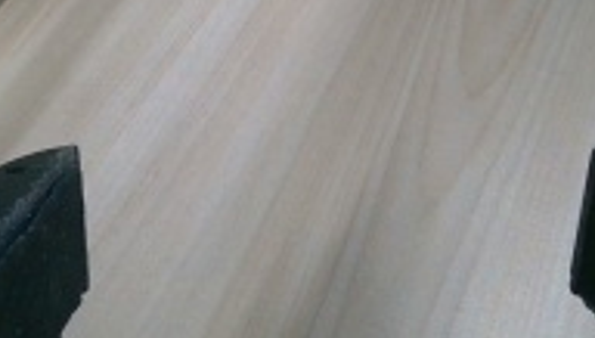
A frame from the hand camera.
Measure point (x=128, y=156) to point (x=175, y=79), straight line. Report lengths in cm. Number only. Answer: 2.7
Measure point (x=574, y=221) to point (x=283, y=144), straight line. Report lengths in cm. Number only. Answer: 8.0
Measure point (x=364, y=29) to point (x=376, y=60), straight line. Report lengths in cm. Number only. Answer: 1.2
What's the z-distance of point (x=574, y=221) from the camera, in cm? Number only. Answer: 18.1
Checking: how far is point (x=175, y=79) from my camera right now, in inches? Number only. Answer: 7.3
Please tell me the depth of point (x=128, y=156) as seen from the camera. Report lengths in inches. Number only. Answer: 6.8
